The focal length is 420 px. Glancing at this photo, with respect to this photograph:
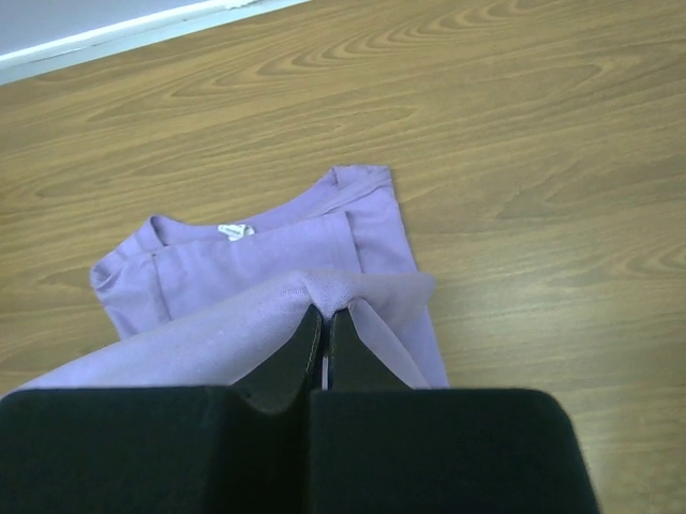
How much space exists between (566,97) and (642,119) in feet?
0.19

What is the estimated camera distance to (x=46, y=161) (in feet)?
1.42

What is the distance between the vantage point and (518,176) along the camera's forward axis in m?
0.33

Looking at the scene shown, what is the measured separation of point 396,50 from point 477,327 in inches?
9.88

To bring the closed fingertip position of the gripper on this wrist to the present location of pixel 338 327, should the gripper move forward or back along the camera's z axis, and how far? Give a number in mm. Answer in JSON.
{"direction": "back", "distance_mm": 29}

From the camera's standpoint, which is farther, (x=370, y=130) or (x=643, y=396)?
(x=370, y=130)

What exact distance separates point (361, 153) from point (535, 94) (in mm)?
150

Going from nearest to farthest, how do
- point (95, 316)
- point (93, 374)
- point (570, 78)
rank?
point (93, 374) → point (570, 78) → point (95, 316)

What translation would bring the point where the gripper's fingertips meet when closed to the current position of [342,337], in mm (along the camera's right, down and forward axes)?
(5, 1, -38)

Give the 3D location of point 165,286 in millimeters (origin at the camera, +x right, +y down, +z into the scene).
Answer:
(-156, 24, 363)

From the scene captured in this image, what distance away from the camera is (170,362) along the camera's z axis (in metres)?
0.17

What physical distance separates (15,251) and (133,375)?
35.0 centimetres

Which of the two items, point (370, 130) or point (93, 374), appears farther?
point (370, 130)

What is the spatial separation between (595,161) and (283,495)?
0.35 meters

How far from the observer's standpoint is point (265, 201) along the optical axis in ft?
1.23

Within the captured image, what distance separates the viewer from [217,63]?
412 mm

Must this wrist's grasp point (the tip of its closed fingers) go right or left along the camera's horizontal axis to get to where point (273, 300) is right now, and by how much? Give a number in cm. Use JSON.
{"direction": "left", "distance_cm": 2.0}

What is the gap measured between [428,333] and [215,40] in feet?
1.15

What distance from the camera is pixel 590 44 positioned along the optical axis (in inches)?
13.42

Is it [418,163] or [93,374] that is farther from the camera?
[418,163]

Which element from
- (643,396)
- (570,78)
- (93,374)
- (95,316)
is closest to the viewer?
(93,374)

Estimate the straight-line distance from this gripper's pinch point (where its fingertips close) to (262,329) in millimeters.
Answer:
27

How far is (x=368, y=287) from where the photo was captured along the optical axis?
15.7 centimetres

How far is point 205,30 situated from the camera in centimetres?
42.2

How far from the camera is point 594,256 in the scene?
312 mm

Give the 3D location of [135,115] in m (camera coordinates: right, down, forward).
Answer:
(-0.212, -0.146, 0.421)

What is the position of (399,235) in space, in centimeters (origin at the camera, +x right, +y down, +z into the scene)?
(4.3, -1.9, 33.8)
